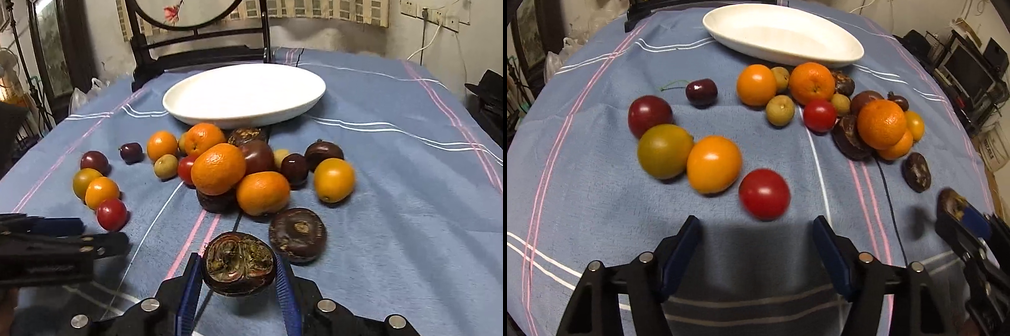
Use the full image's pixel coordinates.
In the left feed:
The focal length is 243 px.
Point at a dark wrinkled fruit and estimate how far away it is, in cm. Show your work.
Pixel: (238, 263)
Edges: (238, 296), (240, 232)
Size in pixels = √((240 - 238)² + (296 - 232)²) = 64 px
Actual size ≈ 3.2 cm
Depth = focal length × actual size / size in pixels = 243 × 3.2 / 64 = 12.2 cm
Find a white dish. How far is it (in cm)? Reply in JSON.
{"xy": [243, 94], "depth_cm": 39.1}
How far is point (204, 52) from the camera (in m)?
0.513
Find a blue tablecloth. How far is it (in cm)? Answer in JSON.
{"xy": [414, 175], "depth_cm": 21.1}
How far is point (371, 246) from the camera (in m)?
0.161
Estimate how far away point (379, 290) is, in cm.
13.6
